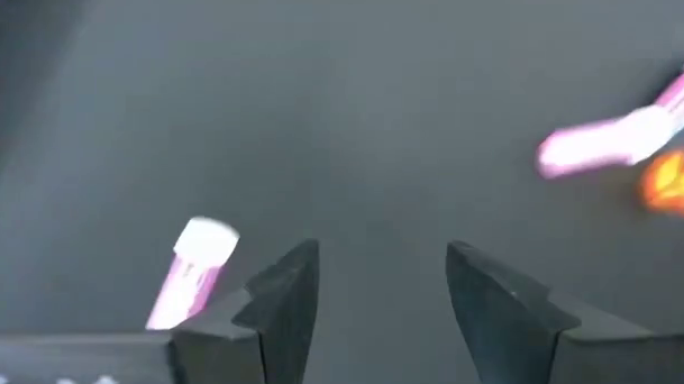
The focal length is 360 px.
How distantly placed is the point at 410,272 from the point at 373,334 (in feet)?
0.15

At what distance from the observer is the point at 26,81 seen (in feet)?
0.60

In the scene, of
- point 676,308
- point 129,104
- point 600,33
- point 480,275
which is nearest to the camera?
point 480,275

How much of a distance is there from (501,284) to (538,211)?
0.18 metres

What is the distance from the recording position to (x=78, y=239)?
194mm

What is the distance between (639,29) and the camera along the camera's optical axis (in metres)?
0.23

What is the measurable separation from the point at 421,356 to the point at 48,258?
0.22 m

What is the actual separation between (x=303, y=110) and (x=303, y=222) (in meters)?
0.06

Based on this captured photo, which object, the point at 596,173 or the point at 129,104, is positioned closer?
the point at 129,104

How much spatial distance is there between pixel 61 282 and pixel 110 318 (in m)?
0.03

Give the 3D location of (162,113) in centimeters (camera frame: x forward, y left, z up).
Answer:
(19.2, 9.4, 4.1)

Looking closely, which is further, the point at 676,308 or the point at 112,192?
the point at 676,308

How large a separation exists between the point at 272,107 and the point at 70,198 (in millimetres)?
115

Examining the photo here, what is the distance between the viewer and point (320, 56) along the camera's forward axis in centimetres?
20.0

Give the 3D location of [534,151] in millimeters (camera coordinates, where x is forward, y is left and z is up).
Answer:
(225, -121, 26)

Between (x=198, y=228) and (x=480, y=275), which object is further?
(x=198, y=228)

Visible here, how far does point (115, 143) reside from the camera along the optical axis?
191mm

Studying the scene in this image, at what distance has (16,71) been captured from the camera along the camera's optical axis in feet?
0.59

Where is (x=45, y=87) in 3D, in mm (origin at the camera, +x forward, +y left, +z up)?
(183, 148, 52)

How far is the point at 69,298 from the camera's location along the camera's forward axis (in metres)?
0.20

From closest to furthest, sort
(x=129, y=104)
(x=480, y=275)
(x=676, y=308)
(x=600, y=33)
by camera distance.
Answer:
(x=480, y=275), (x=129, y=104), (x=600, y=33), (x=676, y=308)

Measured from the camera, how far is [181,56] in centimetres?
19.0

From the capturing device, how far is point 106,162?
0.19 m
